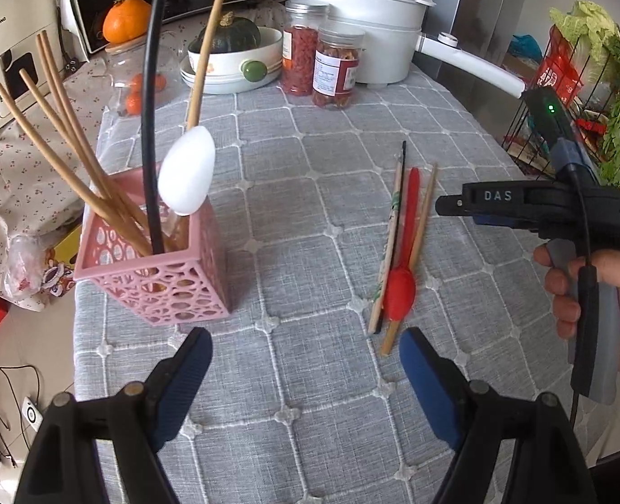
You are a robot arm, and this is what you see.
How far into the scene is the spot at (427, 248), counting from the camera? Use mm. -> approximately 240mm
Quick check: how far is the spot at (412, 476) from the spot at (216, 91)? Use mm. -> approximately 486mm
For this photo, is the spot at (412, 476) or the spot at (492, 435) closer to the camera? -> the spot at (492, 435)
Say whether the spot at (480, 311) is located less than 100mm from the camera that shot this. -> no
